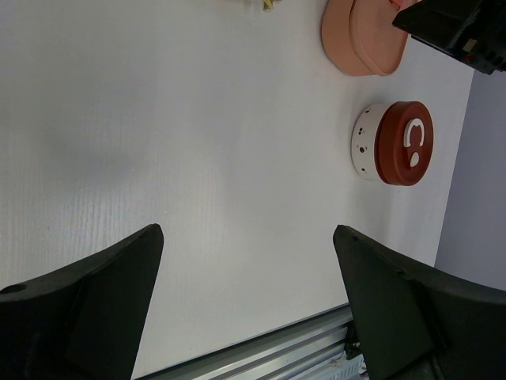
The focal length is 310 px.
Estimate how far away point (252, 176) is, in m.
0.335
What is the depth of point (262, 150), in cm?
33.7
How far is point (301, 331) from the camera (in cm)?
43.8
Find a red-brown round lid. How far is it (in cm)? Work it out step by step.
Position in the image: (405, 138)
Edges: (402, 184), (407, 102)
Apparent span = √((407 - 402)² + (184 - 102)²) = 82 px
Physical span ≈ 10.7 cm
Distance from the camera = focal length · physical span / apparent span = 310 · 10.7 / 82 = 40.5 cm
